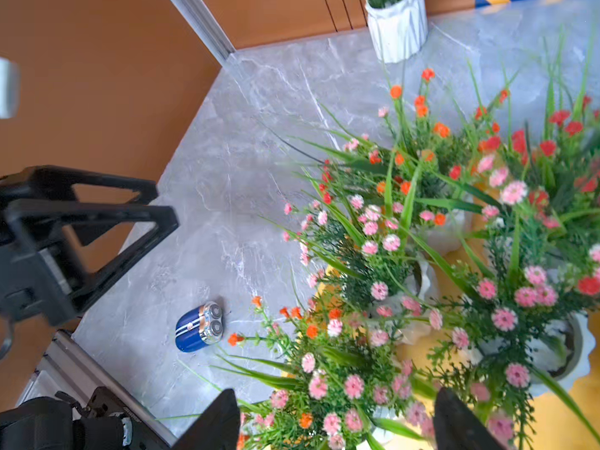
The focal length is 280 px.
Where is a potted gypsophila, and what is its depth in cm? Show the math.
Position in the image: (396, 16)
Endpoints: (369, 30), (427, 24)
Size in pixels = √((427 - 369)² + (30 - 24)²) = 58 px
Real size ≈ 9.2 cm
Distance = focal length × real size / size in pixels = 280 × 9.2 / 58 = 44.4 cm
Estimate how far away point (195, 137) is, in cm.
65.3
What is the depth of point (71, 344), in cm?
55.0
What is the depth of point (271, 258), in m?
0.43
